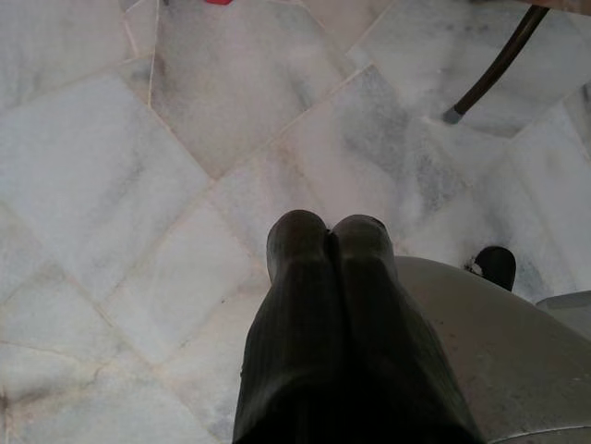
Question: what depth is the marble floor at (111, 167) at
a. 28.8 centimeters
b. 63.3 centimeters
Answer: b. 63.3 centimeters

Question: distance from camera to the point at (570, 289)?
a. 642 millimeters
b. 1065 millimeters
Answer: a. 642 millimeters

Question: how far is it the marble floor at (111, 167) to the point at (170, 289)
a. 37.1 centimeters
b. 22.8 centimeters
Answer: b. 22.8 centimeters

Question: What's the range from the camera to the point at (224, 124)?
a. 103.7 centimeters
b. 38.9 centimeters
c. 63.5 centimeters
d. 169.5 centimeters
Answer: c. 63.5 centimeters

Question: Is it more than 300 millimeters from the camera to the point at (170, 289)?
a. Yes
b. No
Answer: a. Yes

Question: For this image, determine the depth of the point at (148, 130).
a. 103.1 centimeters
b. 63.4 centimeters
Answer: b. 63.4 centimeters

